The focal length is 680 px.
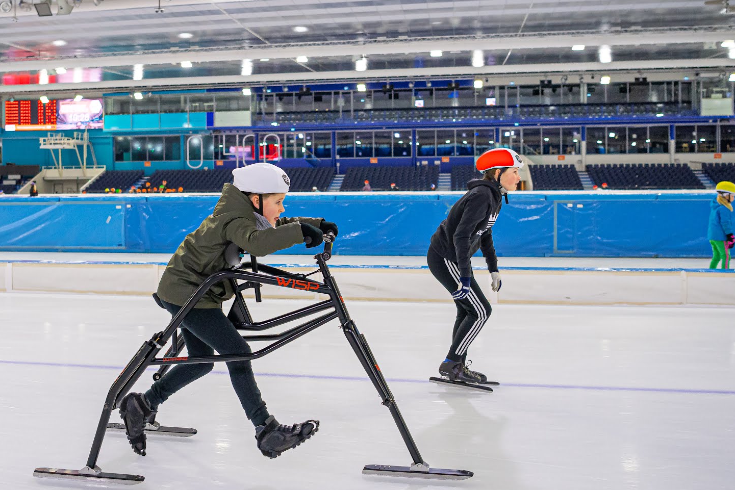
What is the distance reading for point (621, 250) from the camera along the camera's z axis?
12564mm

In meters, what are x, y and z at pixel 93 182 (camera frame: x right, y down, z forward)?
(-15.03, -3.42, 37.46)

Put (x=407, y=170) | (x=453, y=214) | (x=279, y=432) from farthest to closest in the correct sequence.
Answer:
1. (x=407, y=170)
2. (x=453, y=214)
3. (x=279, y=432)

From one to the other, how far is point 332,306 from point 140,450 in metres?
1.16

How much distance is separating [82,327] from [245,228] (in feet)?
16.4

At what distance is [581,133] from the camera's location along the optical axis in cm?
3488

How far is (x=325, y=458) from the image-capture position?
339cm

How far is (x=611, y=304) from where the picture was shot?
8.38 metres

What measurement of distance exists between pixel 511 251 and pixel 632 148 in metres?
25.2

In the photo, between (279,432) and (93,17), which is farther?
(93,17)

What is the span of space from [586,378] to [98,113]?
1423 inches

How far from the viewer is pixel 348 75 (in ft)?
99.0

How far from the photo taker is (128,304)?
342 inches

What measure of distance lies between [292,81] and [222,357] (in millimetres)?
30288

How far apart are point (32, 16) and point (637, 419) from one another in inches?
803

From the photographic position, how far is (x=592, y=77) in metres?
32.6

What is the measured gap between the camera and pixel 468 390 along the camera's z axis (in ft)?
15.5

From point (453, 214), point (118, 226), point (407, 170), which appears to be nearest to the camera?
point (453, 214)

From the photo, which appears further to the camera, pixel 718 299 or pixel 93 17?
pixel 93 17

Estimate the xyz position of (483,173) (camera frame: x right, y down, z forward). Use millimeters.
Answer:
(825, -512, 4833)

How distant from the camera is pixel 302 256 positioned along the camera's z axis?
45.2 feet

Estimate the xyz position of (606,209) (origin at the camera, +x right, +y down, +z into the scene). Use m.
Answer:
(4.42, -0.66, 12.56)

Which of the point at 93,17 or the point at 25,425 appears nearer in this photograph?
the point at 25,425
